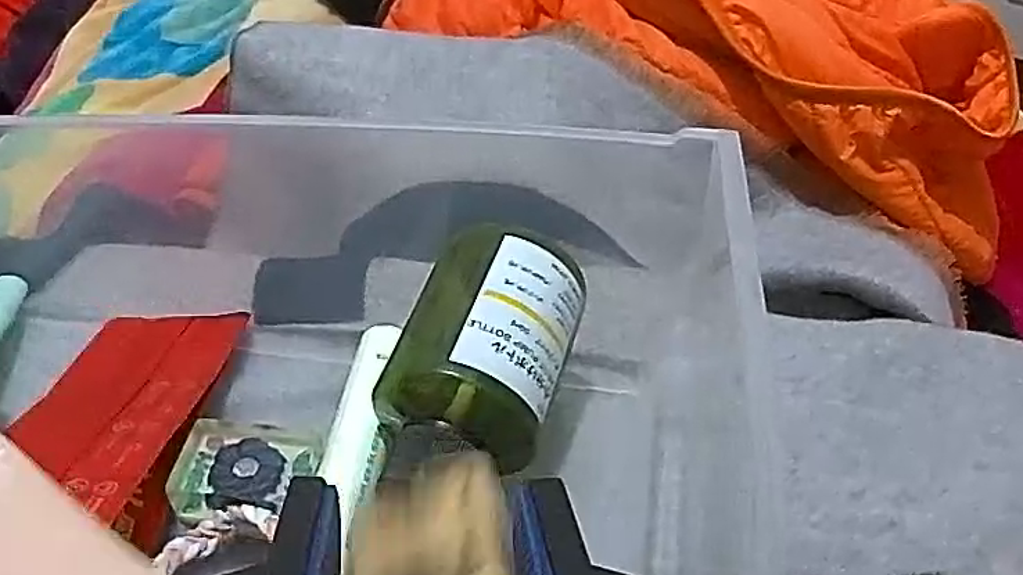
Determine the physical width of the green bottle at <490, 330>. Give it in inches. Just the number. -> 1.5
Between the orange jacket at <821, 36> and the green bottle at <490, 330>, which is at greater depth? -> orange jacket
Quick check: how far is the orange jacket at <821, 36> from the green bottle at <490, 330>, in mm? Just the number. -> 301
